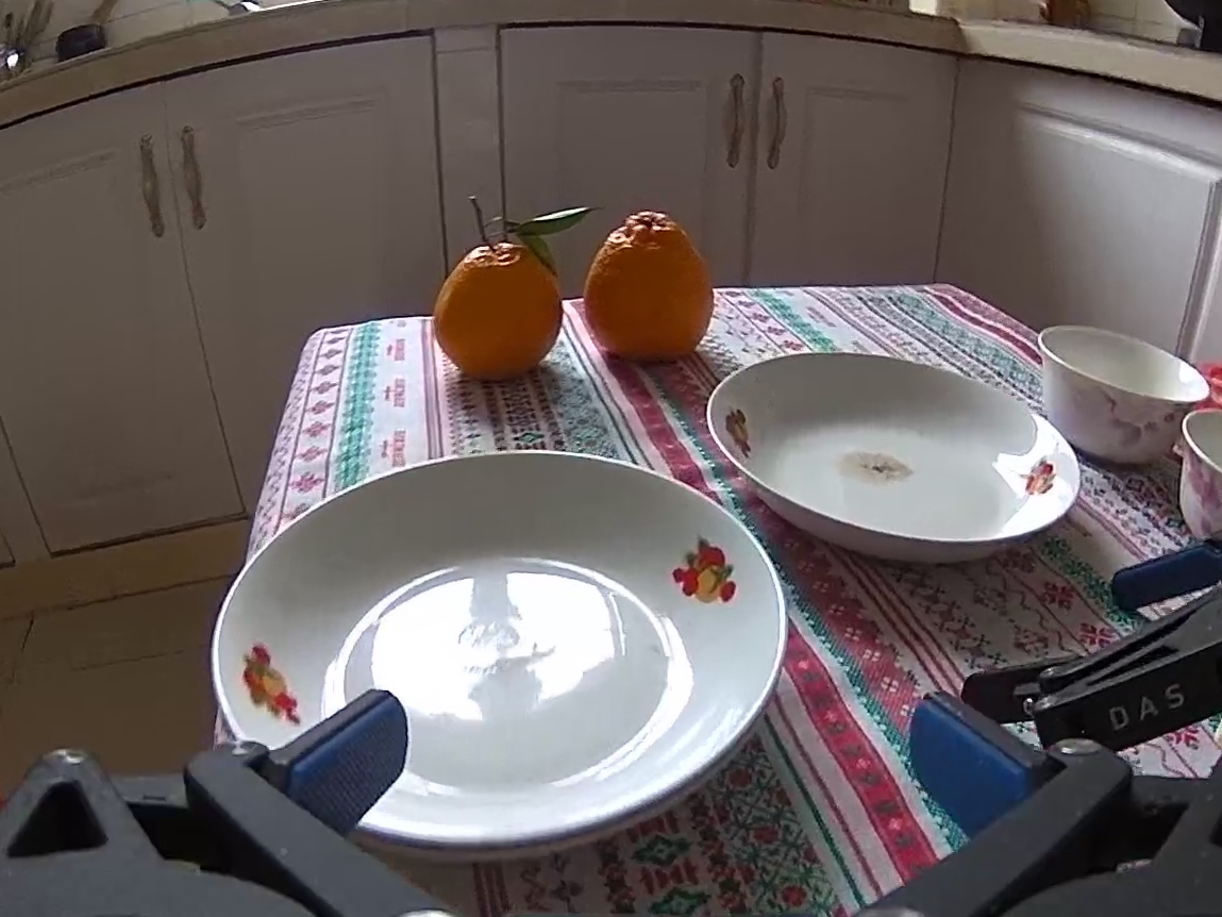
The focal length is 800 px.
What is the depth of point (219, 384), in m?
1.018
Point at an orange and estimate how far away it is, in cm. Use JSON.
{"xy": [647, 284], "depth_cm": 46.1}
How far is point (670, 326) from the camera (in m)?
0.475
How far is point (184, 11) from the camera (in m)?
1.039
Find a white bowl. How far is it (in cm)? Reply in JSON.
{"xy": [1120, 394], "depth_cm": 36.9}
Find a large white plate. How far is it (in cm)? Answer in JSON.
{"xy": [517, 596], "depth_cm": 28.5}
